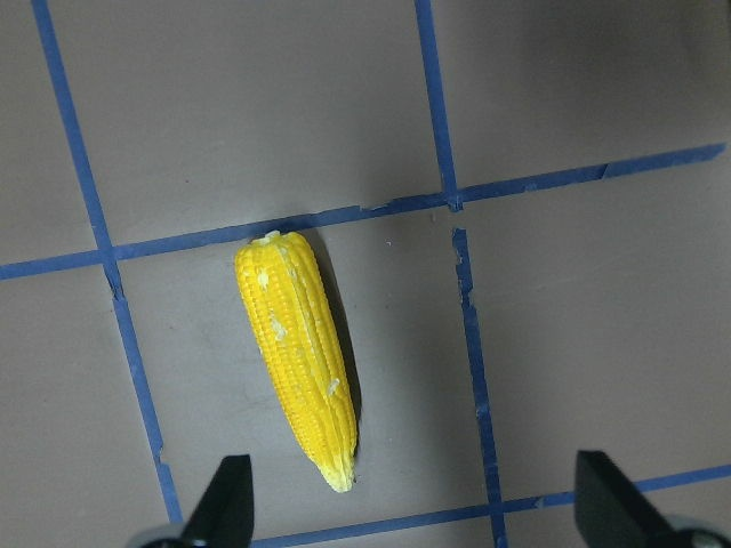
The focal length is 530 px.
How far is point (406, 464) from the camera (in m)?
0.397
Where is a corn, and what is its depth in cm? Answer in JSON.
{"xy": [278, 274], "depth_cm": 31.9}
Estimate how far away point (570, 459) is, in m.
0.397
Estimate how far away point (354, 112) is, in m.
0.347
